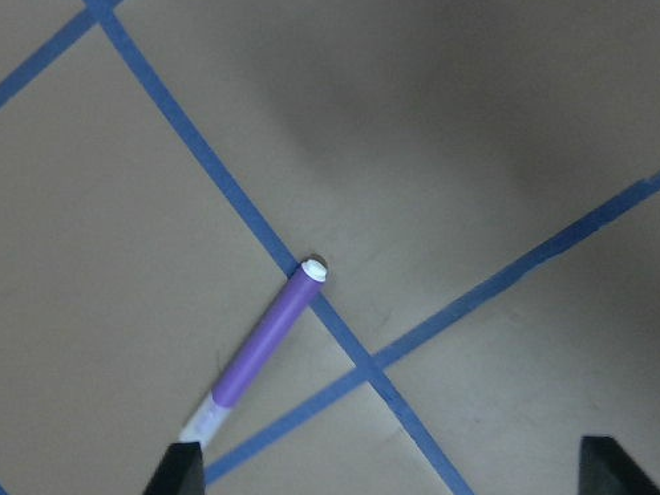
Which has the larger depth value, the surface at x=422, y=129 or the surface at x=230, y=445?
surface at x=230, y=445
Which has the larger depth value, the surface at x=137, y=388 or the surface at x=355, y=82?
surface at x=137, y=388
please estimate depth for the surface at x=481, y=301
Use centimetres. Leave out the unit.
33
